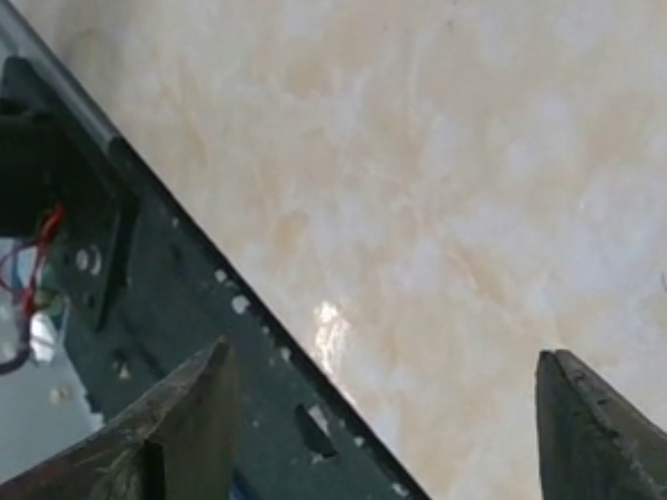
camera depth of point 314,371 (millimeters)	324
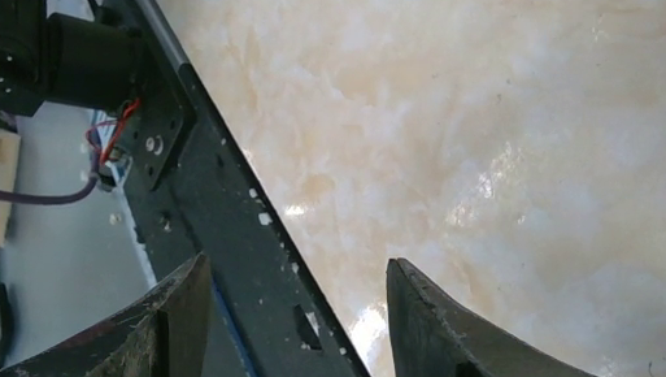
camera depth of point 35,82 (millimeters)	353
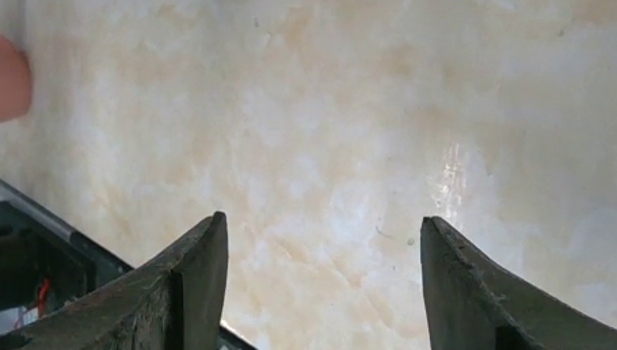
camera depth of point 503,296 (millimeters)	93
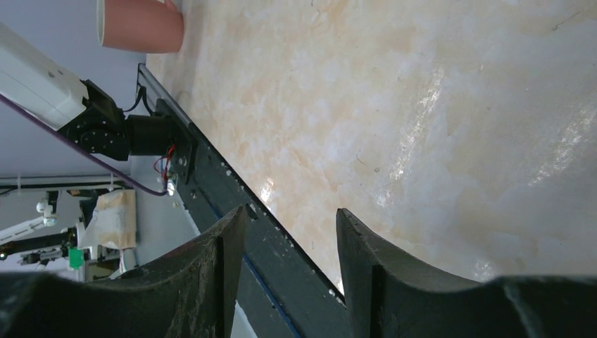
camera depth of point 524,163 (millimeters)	129
